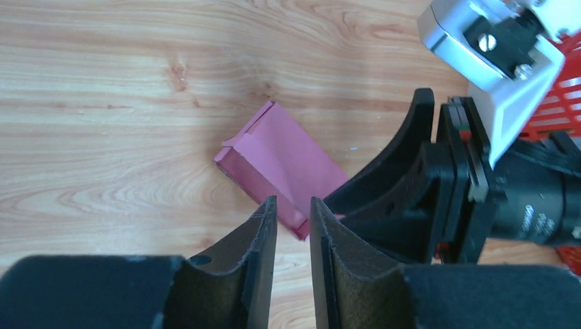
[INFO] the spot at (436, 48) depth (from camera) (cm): 12
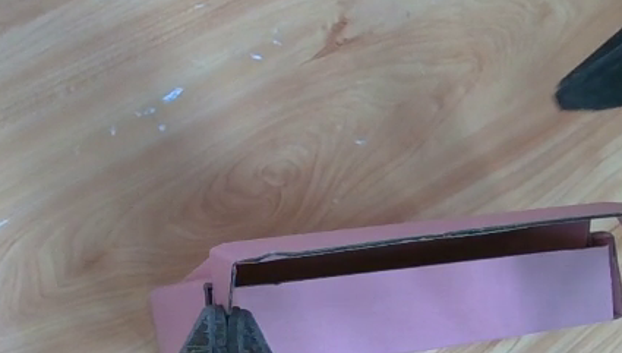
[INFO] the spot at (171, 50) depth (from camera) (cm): 24
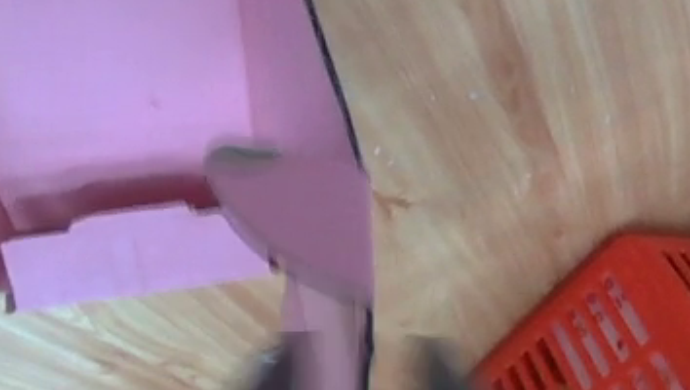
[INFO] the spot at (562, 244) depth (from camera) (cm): 42
